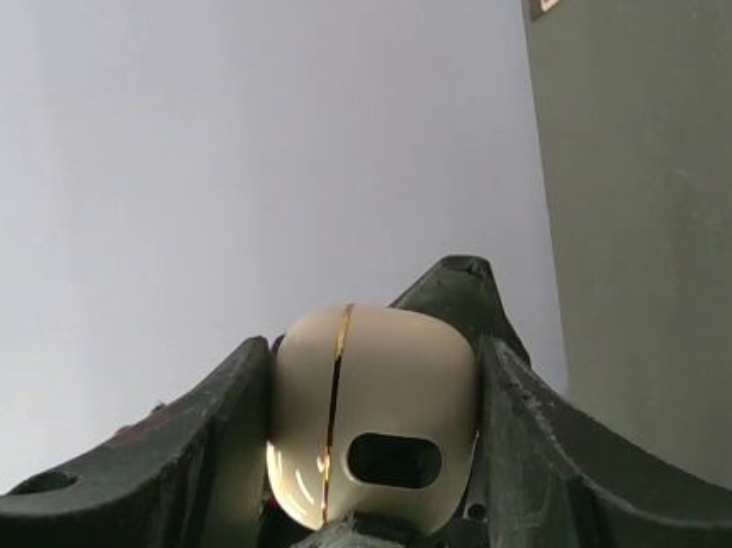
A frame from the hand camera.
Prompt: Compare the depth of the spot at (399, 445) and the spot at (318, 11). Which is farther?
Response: spot at (318, 11)

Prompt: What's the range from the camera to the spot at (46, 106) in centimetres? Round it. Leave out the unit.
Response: 63

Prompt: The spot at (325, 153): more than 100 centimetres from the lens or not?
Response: Nope.

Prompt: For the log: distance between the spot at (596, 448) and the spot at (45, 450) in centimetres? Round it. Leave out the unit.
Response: 67

